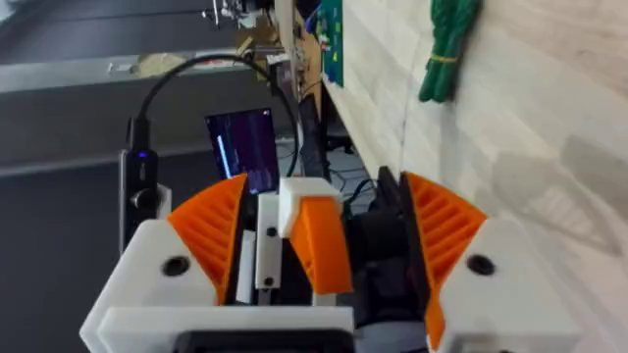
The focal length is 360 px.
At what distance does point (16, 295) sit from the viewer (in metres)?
2.244

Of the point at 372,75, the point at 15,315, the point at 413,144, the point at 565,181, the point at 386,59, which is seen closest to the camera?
the point at 565,181

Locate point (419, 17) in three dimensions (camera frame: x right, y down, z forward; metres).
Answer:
(0.105, -0.161, 0.373)

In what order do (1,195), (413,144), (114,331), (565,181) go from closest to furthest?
(114,331), (565,181), (413,144), (1,195)

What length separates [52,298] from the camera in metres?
2.277

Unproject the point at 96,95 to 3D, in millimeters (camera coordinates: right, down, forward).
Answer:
(-1925, -660, 3110)

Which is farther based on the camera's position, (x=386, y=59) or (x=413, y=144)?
(x=386, y=59)

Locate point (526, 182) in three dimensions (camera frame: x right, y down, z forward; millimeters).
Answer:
(146, 8, 251)

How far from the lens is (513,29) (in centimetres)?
24.4

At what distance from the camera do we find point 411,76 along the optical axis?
407 mm

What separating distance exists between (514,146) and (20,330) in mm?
2809

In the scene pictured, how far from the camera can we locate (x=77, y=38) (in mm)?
3321

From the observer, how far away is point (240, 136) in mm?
2132

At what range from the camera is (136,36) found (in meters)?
3.560

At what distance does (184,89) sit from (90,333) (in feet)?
12.675

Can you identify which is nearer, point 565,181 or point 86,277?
point 565,181

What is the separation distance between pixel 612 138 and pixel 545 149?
46mm

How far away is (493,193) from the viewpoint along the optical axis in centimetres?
29.0

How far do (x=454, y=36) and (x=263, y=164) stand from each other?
1.932m

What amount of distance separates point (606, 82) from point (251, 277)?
26.0 cm

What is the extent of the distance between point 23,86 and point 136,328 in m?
3.728

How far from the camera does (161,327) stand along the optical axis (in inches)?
4.51

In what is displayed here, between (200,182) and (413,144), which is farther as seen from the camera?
(200,182)
